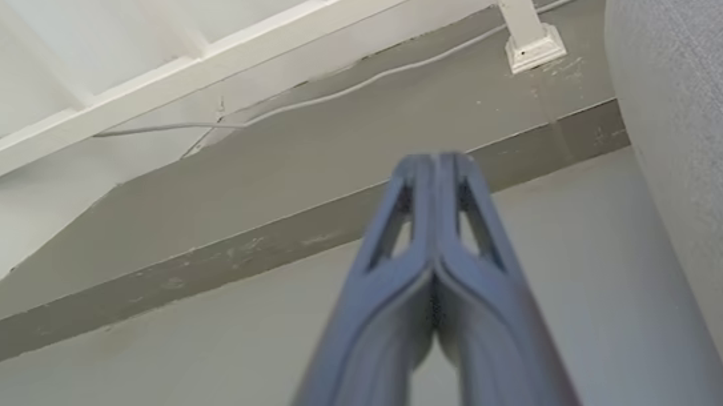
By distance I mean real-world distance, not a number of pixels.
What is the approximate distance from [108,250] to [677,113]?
86.3 centimetres

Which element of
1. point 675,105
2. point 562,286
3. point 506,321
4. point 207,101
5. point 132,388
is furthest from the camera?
point 207,101

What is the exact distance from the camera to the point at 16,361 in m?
1.054

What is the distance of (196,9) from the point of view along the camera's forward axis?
3.418ft

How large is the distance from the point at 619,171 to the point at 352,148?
1.133 ft

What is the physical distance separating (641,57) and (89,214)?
0.967m

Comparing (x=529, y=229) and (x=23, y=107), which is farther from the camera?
(x=23, y=107)

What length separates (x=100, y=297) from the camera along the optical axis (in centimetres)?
95.8

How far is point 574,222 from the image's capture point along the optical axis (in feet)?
2.264

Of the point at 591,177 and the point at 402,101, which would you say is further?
the point at 402,101

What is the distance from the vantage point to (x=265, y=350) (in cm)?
80.0

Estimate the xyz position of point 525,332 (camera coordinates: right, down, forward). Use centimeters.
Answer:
(1.8, 1.4, 7.0)

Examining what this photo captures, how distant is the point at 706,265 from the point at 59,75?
0.824 metres

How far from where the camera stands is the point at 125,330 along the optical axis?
967mm

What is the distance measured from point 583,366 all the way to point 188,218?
588 mm

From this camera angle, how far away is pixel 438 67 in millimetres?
913

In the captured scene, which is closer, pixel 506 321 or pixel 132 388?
pixel 506 321

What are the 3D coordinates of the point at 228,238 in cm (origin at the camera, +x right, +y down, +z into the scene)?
(-16.7, 4.5, 86.8)

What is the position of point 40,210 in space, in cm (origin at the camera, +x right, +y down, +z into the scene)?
(-51.2, 1.0, 109.7)

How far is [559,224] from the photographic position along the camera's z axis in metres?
0.700

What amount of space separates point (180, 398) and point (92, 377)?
0.184m

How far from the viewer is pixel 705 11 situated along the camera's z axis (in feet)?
1.071

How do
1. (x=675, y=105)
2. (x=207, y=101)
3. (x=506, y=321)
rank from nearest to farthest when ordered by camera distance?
1. (x=506, y=321)
2. (x=675, y=105)
3. (x=207, y=101)
